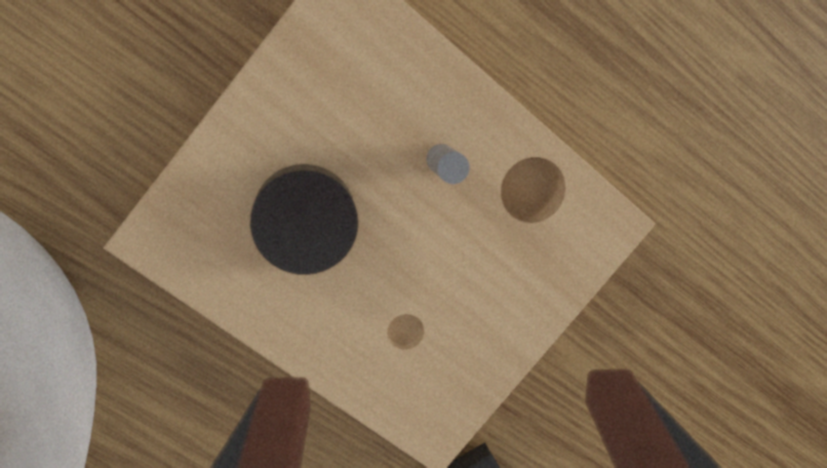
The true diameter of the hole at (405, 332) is 0.012m.
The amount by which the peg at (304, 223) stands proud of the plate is 0.013m.
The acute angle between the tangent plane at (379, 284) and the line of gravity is 90 degrees.
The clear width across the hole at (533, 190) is 0.021m.
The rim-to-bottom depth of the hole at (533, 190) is 0.013m.
